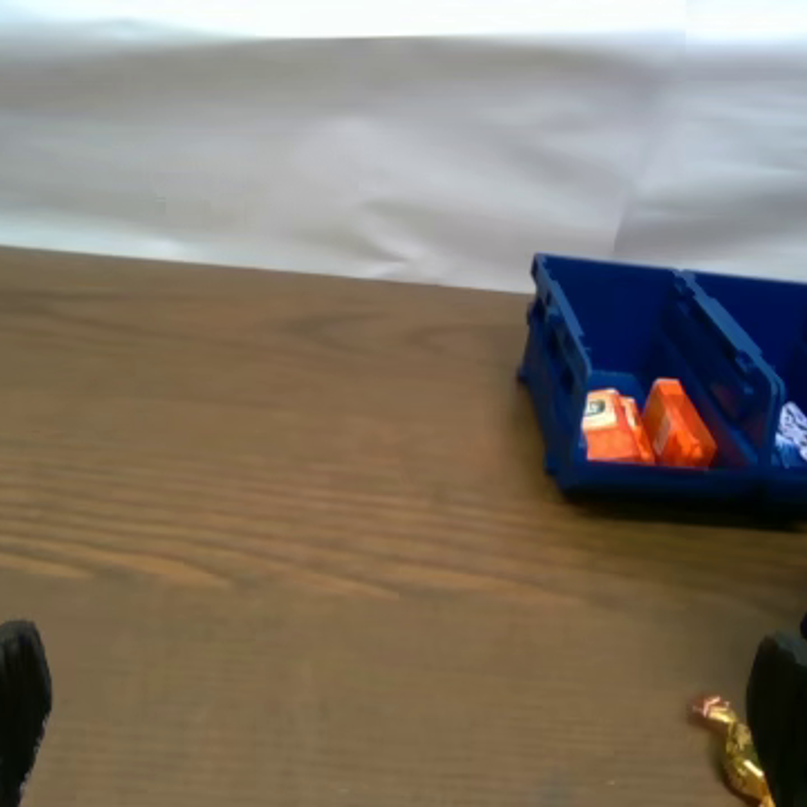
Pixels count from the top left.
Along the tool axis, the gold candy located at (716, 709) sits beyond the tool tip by 13.8 cm.
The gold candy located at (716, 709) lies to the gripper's right.
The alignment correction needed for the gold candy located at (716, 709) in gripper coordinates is 12.2 cm right and 15.9 cm down.
